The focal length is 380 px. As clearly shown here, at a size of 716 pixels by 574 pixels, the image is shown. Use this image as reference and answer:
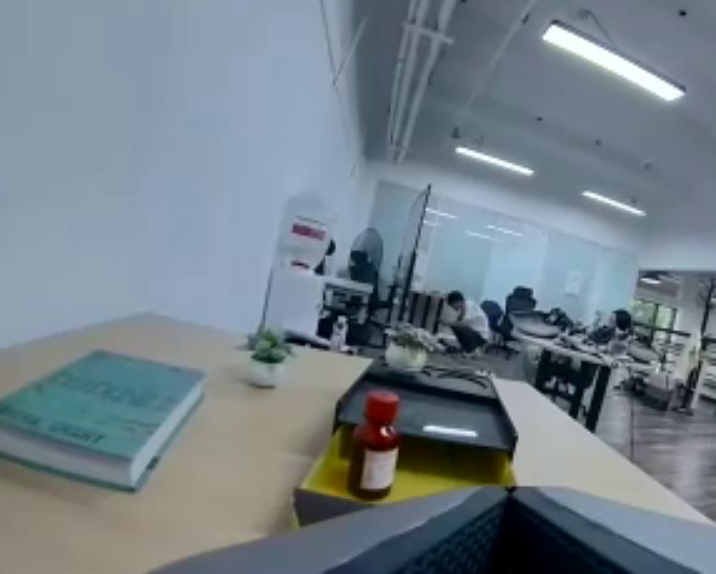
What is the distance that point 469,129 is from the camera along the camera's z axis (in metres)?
5.157

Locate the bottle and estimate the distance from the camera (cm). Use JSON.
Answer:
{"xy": [376, 444], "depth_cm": 35.5}

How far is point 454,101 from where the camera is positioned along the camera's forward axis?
527.5 centimetres

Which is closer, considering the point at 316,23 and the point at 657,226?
the point at 316,23

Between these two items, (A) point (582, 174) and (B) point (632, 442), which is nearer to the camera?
(B) point (632, 442)

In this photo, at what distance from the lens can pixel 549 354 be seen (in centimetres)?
227.9

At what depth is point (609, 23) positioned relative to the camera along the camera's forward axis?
2.652m

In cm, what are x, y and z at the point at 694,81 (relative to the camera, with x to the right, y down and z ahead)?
(338.2, -237.0, 268.3)

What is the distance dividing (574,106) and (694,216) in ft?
8.211

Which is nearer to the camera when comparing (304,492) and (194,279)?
(304,492)

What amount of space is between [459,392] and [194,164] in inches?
41.97

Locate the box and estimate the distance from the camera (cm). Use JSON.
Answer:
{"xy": [436, 419], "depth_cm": 45.2}

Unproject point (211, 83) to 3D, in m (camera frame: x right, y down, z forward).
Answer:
(-0.471, -0.593, 1.128)

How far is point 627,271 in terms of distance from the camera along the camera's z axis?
4.433 metres

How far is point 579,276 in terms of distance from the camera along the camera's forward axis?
4.559 m

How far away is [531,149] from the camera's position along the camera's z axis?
15.989 feet

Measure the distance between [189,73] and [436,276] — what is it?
4391mm

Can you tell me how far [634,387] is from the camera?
4081 millimetres

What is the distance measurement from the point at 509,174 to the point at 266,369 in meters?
5.111
